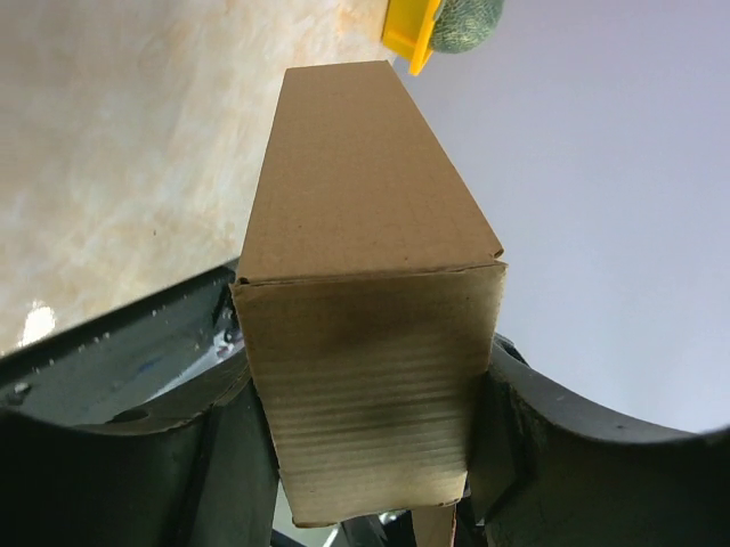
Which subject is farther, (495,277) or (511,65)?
(511,65)

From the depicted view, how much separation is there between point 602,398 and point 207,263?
77.2 cm

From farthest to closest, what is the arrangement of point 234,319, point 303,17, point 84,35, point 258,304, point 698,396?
1. point 698,396
2. point 234,319
3. point 303,17
4. point 84,35
5. point 258,304

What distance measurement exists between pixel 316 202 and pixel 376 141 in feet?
0.125

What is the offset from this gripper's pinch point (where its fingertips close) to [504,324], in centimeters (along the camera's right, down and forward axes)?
(25.2, 7.5, 69.1)

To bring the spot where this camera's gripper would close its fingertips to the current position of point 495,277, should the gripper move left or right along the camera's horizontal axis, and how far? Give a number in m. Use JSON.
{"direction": "right", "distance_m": 0.023}

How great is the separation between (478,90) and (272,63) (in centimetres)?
52.0

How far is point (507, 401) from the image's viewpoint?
86 mm

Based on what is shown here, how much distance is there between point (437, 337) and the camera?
0.091m

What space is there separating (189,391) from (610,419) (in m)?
0.075

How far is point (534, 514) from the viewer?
2.88 inches

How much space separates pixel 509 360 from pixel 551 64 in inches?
30.51

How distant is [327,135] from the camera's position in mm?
134

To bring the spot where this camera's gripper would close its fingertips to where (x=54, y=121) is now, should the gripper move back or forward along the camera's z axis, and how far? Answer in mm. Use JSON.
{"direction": "forward", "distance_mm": 33}

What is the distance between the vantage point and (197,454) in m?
0.068

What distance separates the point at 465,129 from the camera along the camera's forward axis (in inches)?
30.51

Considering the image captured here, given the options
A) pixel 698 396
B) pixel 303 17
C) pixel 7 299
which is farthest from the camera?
pixel 698 396

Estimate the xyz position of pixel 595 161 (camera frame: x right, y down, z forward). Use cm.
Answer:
(38.3, -19.2, 75.2)

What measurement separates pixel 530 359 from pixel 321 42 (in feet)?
2.222

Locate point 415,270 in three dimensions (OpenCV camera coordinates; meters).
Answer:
(0.008, -0.001, 0.082)

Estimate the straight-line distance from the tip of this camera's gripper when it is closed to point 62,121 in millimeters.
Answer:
160

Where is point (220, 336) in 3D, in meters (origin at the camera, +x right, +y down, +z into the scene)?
(-0.179, 0.075, 0.532)

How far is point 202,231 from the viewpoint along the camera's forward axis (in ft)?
1.217

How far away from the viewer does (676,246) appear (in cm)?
75.9

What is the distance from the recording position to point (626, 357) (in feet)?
2.679

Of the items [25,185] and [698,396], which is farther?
[698,396]
